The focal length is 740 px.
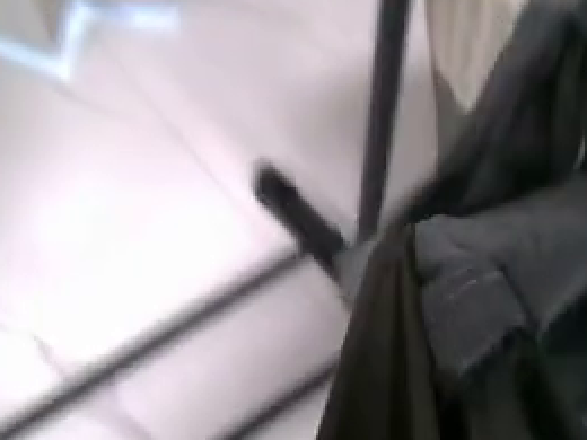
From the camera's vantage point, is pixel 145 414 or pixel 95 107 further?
pixel 95 107

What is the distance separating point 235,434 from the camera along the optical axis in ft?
2.46

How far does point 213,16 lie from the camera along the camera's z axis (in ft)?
3.65

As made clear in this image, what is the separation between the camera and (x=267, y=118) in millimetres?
1006

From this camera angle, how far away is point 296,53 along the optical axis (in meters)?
1.07

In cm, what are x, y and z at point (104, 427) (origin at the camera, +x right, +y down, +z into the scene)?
(-18.9, 21.2, 75.7)

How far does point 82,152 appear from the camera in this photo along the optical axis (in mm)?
972

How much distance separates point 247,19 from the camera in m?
1.11

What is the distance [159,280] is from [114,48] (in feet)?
1.26

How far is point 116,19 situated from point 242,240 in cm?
42.2

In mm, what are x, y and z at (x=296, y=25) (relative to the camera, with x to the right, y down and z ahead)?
(9, -282, 1107)

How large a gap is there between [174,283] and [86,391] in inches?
6.10

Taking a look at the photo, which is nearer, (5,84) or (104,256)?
(104,256)

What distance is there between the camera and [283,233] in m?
0.90

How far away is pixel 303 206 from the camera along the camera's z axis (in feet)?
2.91

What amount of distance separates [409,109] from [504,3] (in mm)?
479

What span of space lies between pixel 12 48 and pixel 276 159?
39.9 centimetres

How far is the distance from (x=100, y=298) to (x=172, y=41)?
0.42 m

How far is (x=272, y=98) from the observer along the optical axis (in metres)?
1.03

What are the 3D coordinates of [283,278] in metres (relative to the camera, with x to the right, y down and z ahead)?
(-0.009, 0.069, 0.855)
